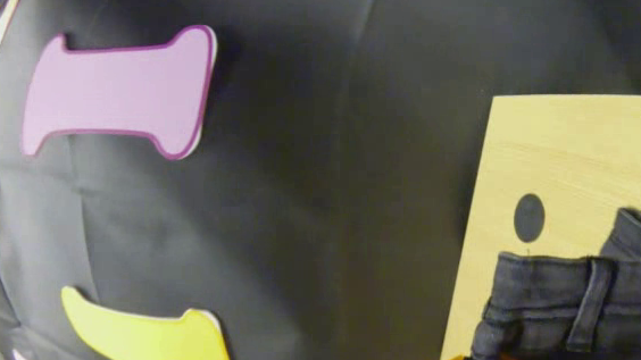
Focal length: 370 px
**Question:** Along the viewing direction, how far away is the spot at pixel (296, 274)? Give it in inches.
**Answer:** ~17.1 inches

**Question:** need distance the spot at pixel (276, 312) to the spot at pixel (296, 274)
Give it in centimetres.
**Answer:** ~6.6 centimetres

